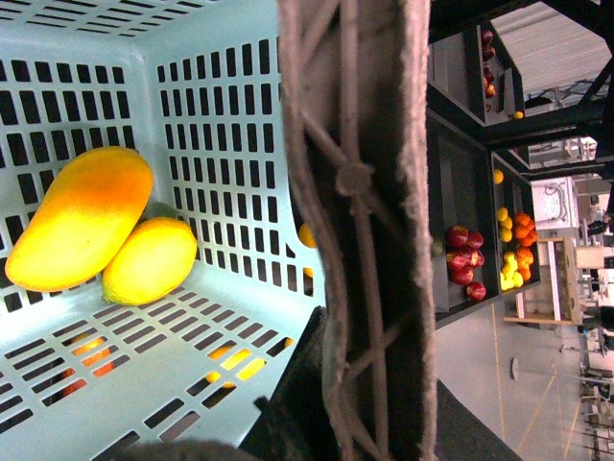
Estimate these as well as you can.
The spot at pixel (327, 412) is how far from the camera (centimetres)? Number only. 5.8
